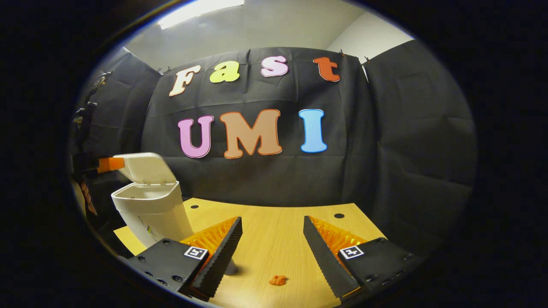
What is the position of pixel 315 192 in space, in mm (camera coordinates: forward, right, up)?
(840, 294, -178)

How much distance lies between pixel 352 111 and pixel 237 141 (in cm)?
75.9

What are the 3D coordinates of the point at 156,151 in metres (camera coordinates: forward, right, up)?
(0.842, -0.887, 0.142)

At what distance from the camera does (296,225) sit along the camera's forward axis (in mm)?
588

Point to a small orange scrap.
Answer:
(278, 280)

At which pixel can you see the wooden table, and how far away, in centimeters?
(265, 239), 48.9 centimeters

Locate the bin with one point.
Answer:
(150,214)

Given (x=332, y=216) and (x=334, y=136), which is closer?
(x=332, y=216)

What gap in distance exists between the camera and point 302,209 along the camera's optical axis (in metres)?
0.755

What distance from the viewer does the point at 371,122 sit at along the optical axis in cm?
71.7

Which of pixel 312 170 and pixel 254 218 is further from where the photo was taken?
pixel 312 170

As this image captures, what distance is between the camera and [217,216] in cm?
68.9

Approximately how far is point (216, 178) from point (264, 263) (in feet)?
2.259

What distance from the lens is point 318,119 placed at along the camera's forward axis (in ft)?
2.523

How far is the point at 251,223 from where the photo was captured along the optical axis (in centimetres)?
62.9

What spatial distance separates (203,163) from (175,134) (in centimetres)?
32.9

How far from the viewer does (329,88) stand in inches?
28.33

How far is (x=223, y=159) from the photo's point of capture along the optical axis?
86.2cm

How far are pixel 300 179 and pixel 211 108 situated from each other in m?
0.775

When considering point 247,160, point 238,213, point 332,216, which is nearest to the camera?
point 332,216
